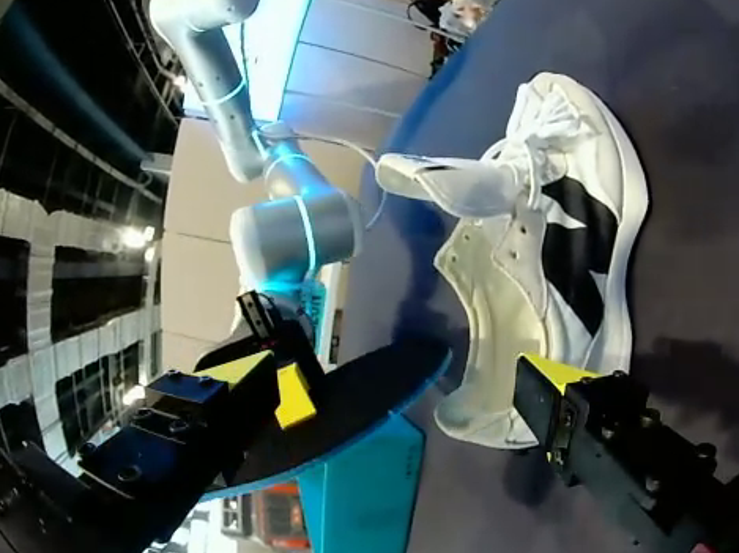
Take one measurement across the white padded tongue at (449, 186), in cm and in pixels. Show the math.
Real size ≈ 8.4 cm
Edge pixels: (377, 177), (516, 195)
Size in the image = √((516 - 377)² + (195 - 177)²) = 140 px
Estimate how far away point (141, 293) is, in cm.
509.5
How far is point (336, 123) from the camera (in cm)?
227.6
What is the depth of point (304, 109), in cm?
219.3
